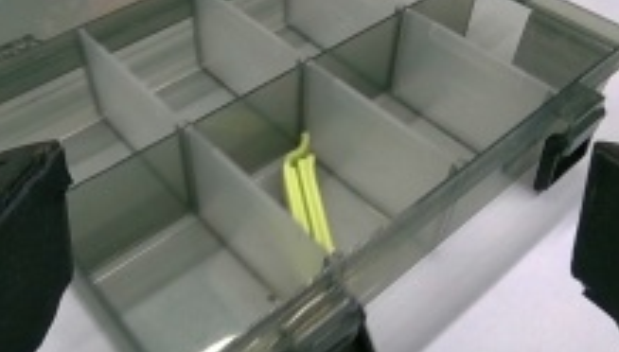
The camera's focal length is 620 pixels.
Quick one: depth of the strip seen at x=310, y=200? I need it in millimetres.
203 mm

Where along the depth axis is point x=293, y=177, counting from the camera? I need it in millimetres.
209 mm

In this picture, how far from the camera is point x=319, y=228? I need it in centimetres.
19.7 cm

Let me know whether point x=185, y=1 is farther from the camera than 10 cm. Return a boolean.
true

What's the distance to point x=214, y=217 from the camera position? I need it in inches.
7.7 in

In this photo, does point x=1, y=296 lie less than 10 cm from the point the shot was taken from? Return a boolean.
true

